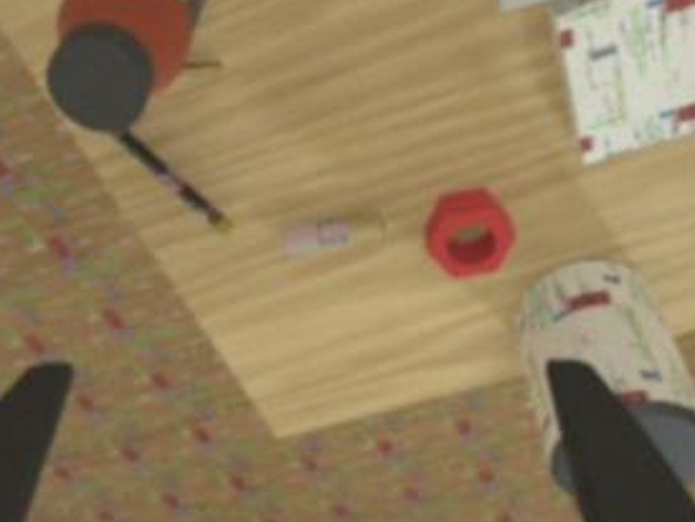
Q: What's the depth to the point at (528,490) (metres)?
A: Around 1.986 m
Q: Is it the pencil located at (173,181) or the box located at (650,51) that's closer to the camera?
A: The box
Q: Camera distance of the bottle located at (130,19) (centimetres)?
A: Around 25.5 cm
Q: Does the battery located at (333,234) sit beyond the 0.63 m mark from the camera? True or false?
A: False
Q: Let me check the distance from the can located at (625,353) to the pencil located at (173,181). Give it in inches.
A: Around 8.9 in
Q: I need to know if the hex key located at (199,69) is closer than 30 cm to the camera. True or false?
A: False
